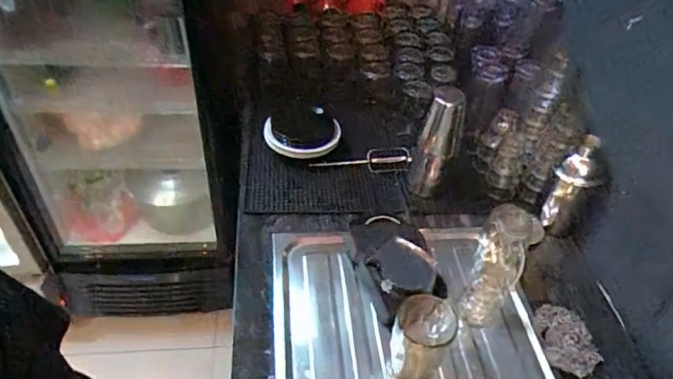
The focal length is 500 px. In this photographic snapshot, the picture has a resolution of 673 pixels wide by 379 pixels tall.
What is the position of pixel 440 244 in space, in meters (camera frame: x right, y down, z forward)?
(0.186, 0.099, 0.893)

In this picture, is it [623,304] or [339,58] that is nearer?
[623,304]

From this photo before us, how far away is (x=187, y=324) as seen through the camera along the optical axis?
165.8 cm

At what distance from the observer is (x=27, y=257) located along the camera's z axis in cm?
131.6

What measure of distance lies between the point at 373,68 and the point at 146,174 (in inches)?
27.67

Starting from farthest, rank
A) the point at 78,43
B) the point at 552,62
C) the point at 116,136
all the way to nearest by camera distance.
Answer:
1. the point at 116,136
2. the point at 78,43
3. the point at 552,62

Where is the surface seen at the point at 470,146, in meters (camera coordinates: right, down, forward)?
(0.272, -0.088, 1.014)

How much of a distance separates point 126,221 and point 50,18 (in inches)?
24.98

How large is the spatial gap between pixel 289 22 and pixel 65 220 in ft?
2.803

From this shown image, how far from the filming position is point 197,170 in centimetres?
136.6

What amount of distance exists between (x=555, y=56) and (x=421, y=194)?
353 mm

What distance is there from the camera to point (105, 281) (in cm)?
147.8

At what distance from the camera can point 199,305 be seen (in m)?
1.623

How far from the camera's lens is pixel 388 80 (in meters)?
1.071

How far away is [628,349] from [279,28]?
945 mm

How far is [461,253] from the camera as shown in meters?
0.879

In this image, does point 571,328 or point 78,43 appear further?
point 78,43

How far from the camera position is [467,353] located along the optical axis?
30.02 inches

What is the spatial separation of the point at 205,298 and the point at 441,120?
1.044 metres

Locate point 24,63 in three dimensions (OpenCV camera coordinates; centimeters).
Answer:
(-66.4, -26.9, 106.3)

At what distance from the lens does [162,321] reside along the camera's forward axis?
1656mm

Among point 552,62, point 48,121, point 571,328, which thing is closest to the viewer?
point 571,328

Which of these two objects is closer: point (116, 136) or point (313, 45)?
point (313, 45)
